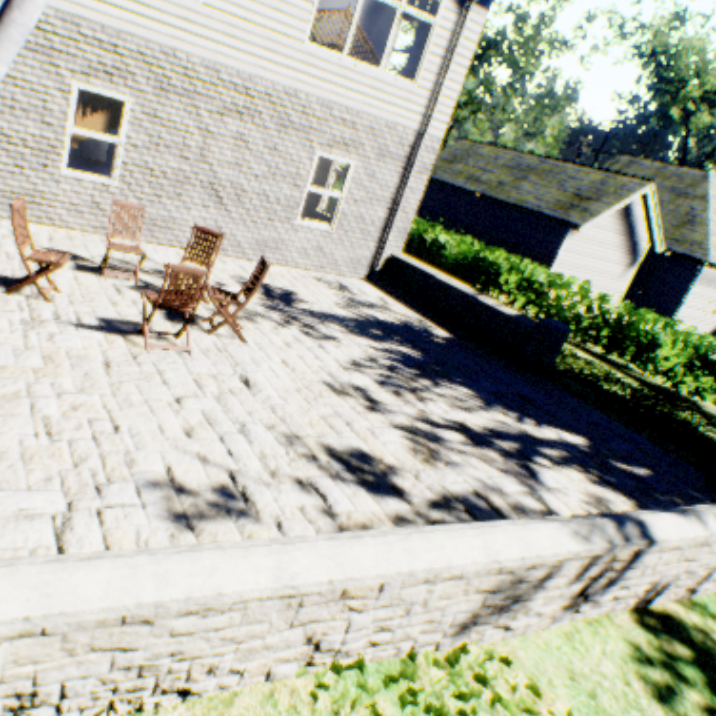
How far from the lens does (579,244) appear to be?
87.5 feet

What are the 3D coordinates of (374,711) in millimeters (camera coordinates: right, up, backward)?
(77, -2022, -3447)

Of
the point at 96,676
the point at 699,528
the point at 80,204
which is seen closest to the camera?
the point at 96,676

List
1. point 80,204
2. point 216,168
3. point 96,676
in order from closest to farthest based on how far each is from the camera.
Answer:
point 96,676
point 80,204
point 216,168

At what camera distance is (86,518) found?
159 inches

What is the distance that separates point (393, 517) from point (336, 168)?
14.3 m

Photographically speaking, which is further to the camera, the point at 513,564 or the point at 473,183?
the point at 473,183

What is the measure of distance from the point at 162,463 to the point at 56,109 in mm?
8110

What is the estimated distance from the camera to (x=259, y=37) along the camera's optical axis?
37.7 feet

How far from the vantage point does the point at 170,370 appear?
678 centimetres

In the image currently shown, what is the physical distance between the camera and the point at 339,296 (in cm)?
1290

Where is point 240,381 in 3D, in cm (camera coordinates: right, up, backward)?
(-143, -30, -716)

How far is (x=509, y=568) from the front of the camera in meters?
4.20

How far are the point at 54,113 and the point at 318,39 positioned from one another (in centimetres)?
1114

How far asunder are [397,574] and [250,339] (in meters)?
5.60

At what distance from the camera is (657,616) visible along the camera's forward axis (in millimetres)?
5671

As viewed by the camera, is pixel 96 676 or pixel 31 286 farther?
pixel 31 286

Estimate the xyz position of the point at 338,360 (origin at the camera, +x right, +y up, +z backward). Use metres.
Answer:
(-0.34, -0.06, -9.02)

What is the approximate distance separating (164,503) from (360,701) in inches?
79.3

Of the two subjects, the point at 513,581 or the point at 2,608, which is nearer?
the point at 2,608

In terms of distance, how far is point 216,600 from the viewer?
9.34 feet

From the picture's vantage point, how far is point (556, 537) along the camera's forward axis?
4461 mm

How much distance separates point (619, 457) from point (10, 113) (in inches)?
433
